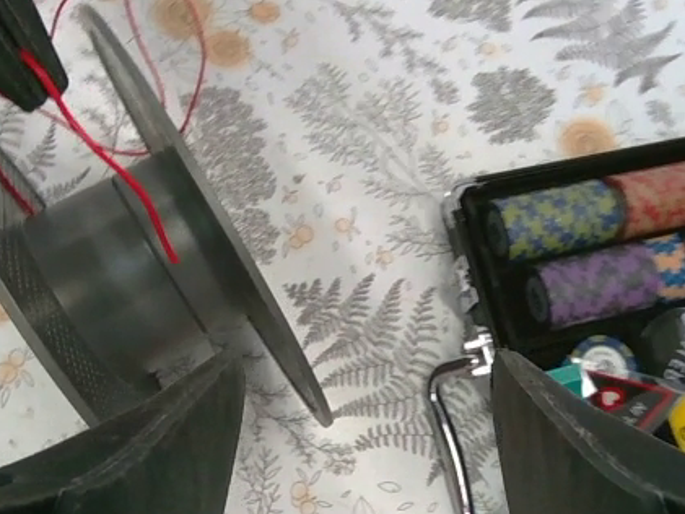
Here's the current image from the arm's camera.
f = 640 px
1. A list sorted from nearest to farthest from the camera puts the purple cylinder at pixel (x=606, y=283) before the spool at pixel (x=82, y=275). Is that order wrong or correct?
(1) wrong
(2) correct
(1) wrong
2. Which half of the photo should I crop off to remove the spool, left or right?
(1) right
(2) left
(2) left
3. If this image were rotated 180 degrees, which side of the spool would the gripper be on, left or right?
(1) right
(2) left
(2) left
4. Dragging both straight at the camera, does the purple cylinder at pixel (x=606, y=283) reach it before the spool?
(1) yes
(2) no
(2) no
5. If the gripper was sweeping leftward in the camera view to line up with the purple cylinder at pixel (x=606, y=283) and stopped now, which describes its error, stopped short or overshot?
(1) stopped short
(2) overshot
(2) overshot
